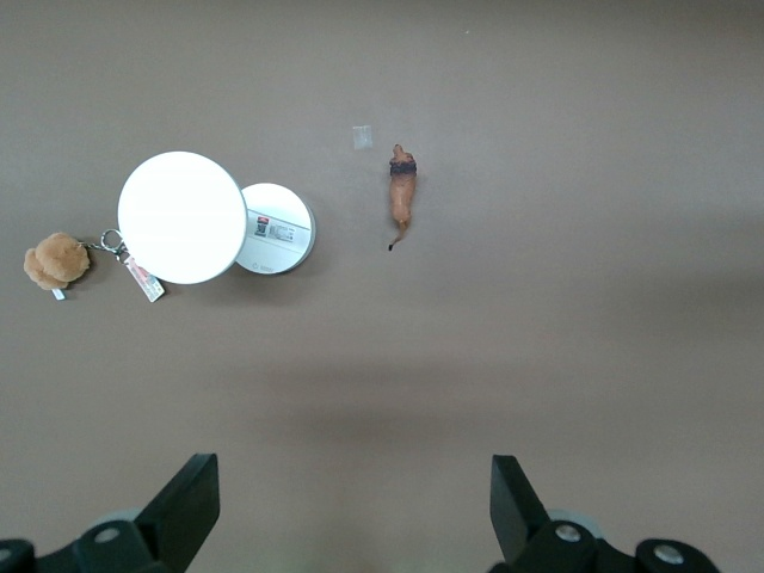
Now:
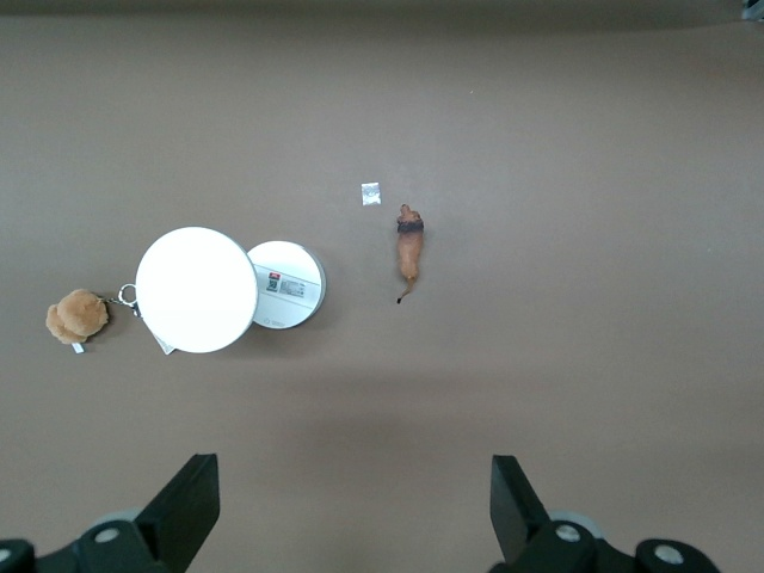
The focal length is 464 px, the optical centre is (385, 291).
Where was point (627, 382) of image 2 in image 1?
[617, 331]
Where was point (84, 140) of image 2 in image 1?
[59, 75]
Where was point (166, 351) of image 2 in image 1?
[151, 299]
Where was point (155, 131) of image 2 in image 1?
[136, 68]
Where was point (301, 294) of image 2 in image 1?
[290, 239]
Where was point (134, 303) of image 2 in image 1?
[117, 249]
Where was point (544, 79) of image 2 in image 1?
[542, 19]
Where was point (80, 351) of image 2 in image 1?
[61, 298]
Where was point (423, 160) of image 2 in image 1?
[416, 103]
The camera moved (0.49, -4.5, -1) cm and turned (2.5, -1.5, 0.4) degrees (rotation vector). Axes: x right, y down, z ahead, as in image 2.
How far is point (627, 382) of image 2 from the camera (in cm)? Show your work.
Match in image 1: (617, 331)
Lens distortion: small
With the camera's turn undone = (617, 331) rotated by (-2.5, 1.5, -0.4) degrees = (634, 350)
Parallax in y = 350 - 382 = -32 px
Pixels from centre = 350 - 291 = 59 px
Depth = (focal length * move down - pixels from centre * move ahead) / parallax = (464 * (-4.5) - 59 * (-1)) / (-32) = (-2088 - (-59)) / (-32) = -2029 / (-32) = 63.4 cm
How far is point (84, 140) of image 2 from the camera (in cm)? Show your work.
Match in image 1: (59, 75)
Lens distortion: small
With the camera's turn undone = (59, 75) rotated by (-2.5, 1.5, -0.4) degrees = (81, 105)
Parallax in y = 105 - 140 = -35 px
Pixels from centre = 105 - 291 = -186 px
Depth = (focal length * move down - pixels from centre * move ahead) / parallax = (464 * (-4.5) - (-186) * (-1)) / (-35) = (-2088 - 186) / (-35) = -2274 / (-35) = 65.0 cm
